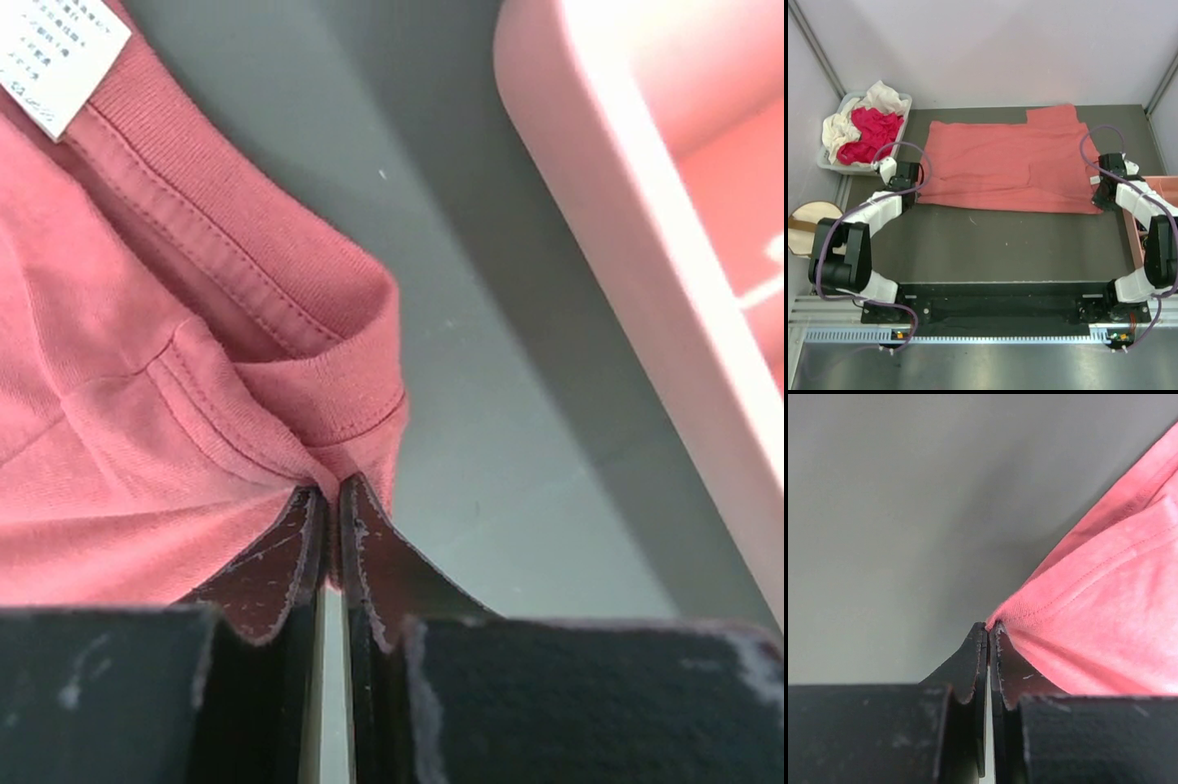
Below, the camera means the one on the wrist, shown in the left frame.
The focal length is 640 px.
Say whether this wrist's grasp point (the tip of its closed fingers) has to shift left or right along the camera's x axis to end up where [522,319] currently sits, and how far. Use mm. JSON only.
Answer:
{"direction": "right", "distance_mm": 46}

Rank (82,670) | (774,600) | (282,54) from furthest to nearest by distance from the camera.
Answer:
(774,600), (282,54), (82,670)

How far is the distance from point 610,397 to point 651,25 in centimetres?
8.8

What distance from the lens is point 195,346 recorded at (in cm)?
14.5

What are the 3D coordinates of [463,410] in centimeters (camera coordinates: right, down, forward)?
(1.9, 0.5, 17.4)

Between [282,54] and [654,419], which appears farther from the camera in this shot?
[654,419]

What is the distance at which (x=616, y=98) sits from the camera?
70 mm

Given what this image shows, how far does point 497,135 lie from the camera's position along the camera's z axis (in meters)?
0.15

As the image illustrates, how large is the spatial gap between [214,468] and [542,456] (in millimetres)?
89

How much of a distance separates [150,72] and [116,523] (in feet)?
0.36

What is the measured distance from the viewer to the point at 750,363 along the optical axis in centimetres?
8.2

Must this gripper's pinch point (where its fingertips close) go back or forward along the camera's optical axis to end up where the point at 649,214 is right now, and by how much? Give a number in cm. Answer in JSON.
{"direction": "back", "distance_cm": 7.2}

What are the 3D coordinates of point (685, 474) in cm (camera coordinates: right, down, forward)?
(8.3, 2.3, 18.5)

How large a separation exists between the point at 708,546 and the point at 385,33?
16.6 centimetres

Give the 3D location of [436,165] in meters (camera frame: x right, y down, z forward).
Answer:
(0.010, -0.054, 0.153)

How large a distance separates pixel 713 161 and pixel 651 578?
11.9cm

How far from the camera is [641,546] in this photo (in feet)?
0.63

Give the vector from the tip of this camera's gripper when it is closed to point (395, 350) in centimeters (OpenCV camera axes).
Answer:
(1.3, -3.1, 0.1)

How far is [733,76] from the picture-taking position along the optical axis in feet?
0.48

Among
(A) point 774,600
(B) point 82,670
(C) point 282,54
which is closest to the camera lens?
(B) point 82,670

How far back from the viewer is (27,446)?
0.15 m

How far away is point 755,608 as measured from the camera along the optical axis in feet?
0.66

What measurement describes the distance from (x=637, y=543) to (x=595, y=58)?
155 mm

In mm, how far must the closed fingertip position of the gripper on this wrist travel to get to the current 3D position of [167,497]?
42

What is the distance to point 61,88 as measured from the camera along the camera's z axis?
13.4 centimetres

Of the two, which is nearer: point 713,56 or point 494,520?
point 713,56
